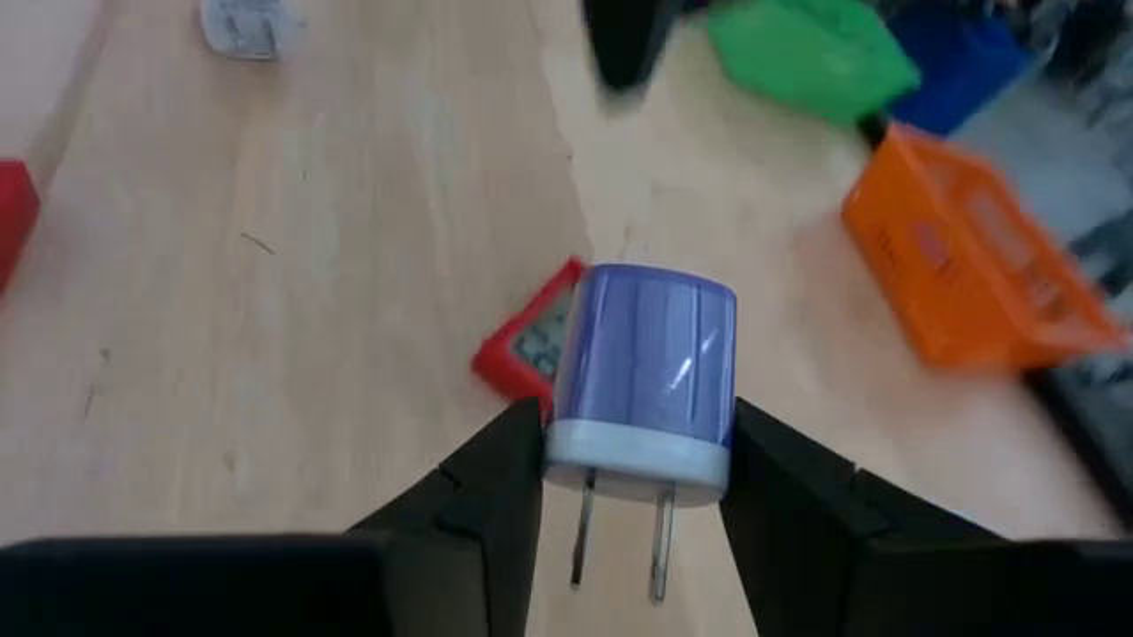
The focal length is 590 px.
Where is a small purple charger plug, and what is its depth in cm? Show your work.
Location: (647, 363)
Edge pixels: (546, 423), (731, 442)
Apparent size = sqrt((731 - 546)^2 + (442 - 423)^2) = 186 px
Actual size: about 2.9 cm
Distance from the camera = focal length * actual size / apparent size = 590 * 2.9 / 186 = 9.2 cm
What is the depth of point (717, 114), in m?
0.390
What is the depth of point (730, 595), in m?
0.196
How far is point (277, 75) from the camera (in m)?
0.234
